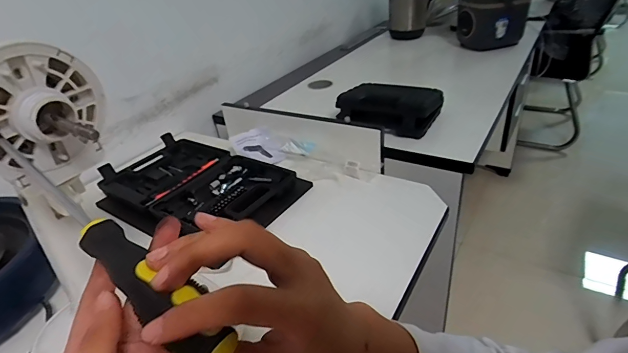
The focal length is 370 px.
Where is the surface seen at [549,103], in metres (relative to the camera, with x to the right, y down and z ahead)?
(1.503, -0.465, 2.388)

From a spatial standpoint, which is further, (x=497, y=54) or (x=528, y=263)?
(x=528, y=263)

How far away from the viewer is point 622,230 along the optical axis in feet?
5.086

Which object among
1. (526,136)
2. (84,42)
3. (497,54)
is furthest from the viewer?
(526,136)

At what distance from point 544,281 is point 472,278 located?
25.7 centimetres

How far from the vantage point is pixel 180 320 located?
0.518ft

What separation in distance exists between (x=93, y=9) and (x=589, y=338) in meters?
1.920

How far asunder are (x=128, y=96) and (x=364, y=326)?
81.6cm

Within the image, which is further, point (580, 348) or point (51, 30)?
point (580, 348)

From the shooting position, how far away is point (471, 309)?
5.227 feet

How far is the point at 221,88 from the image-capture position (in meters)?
1.041

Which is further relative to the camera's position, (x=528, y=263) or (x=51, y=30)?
(x=528, y=263)

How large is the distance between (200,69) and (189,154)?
28.4 cm

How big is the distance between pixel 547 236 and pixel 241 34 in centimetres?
146.5

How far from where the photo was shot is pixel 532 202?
172.5cm

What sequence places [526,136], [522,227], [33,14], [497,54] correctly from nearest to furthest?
1. [33,14]
2. [497,54]
3. [522,227]
4. [526,136]

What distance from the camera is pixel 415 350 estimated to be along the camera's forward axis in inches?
10.47

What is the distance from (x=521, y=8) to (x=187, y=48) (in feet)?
3.385

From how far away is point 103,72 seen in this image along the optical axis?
0.810 meters

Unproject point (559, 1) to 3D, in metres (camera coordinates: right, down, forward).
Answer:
(1.172, -0.835, 1.789)

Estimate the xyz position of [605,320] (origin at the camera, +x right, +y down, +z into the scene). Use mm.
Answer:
(1087, 536, 1397)

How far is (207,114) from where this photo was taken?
1029 millimetres

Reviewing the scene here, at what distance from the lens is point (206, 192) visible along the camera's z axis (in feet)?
2.224
